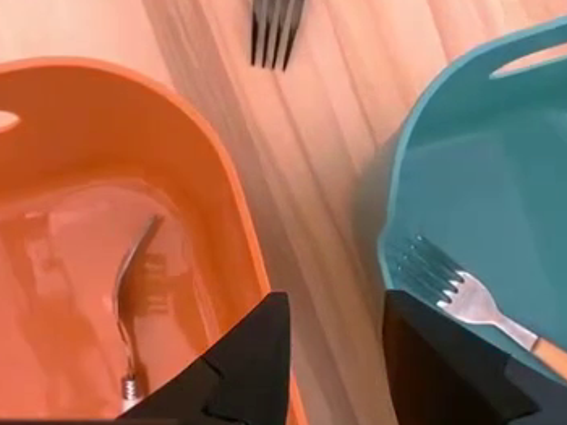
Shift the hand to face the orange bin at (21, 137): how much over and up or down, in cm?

10.9 to the left / 1.7 up

